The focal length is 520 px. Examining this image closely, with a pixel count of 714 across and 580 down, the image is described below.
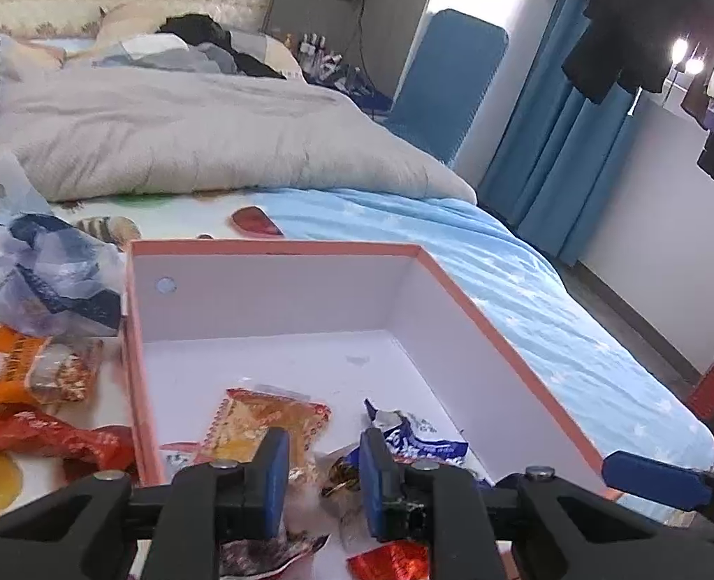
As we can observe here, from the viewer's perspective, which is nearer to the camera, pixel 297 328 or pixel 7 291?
pixel 7 291

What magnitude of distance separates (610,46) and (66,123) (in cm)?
130.7

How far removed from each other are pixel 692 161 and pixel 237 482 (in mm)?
2282

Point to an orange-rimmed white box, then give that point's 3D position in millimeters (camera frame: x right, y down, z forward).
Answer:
[270,248], at (-80, -39, 478)

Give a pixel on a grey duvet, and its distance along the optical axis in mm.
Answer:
(187, 140), 746 mm

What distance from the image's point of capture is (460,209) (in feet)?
3.164

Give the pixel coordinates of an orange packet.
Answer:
[267,422]

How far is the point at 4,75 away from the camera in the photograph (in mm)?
704

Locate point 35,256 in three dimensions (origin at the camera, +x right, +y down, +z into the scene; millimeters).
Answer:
(-286, -34, 404)

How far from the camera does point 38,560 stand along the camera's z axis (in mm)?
56

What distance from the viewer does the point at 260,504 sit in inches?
3.57

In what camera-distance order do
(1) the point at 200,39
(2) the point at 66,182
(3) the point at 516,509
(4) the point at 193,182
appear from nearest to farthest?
1. (3) the point at 516,509
2. (2) the point at 66,182
3. (4) the point at 193,182
4. (1) the point at 200,39

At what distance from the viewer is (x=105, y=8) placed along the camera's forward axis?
148.0cm

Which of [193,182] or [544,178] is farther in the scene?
[544,178]

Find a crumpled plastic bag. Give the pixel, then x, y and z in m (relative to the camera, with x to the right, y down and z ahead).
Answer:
(39, 286), at (-0.276, -0.007, 0.398)

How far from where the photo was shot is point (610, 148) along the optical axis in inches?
79.35

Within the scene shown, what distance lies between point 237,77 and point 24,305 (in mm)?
903

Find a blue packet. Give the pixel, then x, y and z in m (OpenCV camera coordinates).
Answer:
(425,437), at (0.058, 0.122, 0.424)

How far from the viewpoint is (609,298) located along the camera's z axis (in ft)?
7.242

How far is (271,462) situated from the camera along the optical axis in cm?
10.9

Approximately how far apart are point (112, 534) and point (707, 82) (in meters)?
1.279

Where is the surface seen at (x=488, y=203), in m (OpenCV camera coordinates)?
(0.656, -0.436, 2.534)
